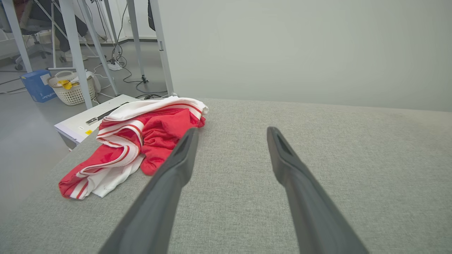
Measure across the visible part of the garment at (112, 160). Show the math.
Real size ≈ 19.2 cm
Endpoints: (74, 198), (179, 97)
Size in the image = √((179 − 74)² + (198 − 97)²) = 146 px
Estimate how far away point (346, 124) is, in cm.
34.4
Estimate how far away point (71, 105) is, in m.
1.052
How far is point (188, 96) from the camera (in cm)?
70.2
